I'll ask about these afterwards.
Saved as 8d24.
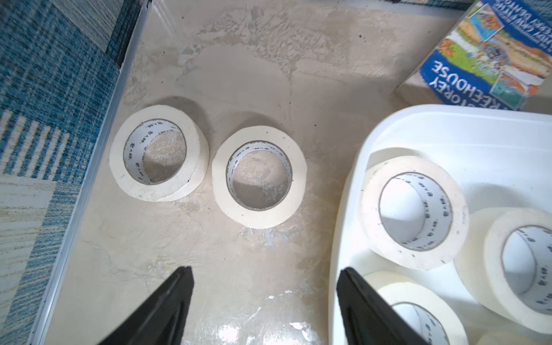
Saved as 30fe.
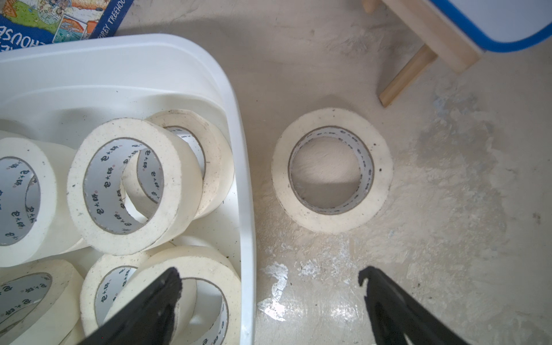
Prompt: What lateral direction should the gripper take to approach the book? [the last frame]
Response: Left

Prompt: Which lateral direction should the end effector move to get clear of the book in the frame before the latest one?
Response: Left

